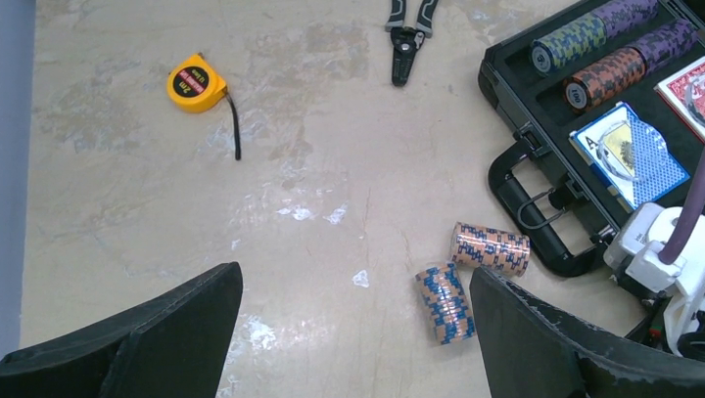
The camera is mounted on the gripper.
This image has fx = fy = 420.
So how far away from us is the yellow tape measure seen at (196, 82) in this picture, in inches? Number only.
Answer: 18.7
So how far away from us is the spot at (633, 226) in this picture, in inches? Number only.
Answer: 8.9
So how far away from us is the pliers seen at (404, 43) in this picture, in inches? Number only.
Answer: 19.1
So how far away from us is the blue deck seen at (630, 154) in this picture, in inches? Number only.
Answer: 14.5
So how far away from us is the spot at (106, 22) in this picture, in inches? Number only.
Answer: 21.0
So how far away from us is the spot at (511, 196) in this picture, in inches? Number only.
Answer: 16.2
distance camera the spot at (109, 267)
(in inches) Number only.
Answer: 17.4
